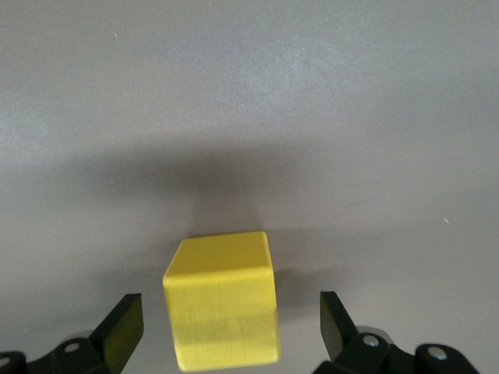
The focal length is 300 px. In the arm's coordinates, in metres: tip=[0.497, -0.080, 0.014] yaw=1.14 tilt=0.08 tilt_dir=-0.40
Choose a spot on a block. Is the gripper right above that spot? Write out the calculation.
Block: at (222, 308)
Where the gripper would land: (231, 297)
Offset right in the picture ≈ -0.002 m
Offset up in the picture ≈ 0.012 m, ignoring height (the point only appears below the landing spot because of the viewpoint)
Picture right, in the arm's axes = (cos(yaw), sin(yaw)) = (cos(1.14), sin(1.14)) = (0.418, 0.909)
Picture up, in the arm's axes = (-sin(yaw), cos(yaw)) = (-0.909, 0.418)
Move = offset right × picture right + offset up × picture up = -0.002 × (0.418, 0.909) + 0.012 × (-0.909, 0.418) = (-0.012, 0.003) m
New position = tip + move = (0.497, -0.080) + (-0.012, 0.003) = (0.485, -0.077) m
Length of the move = √((-0.012)² + 0.003²) = 0.012 m
Lined up (within 0.02 m)? 0.012 < 0.02, so yes
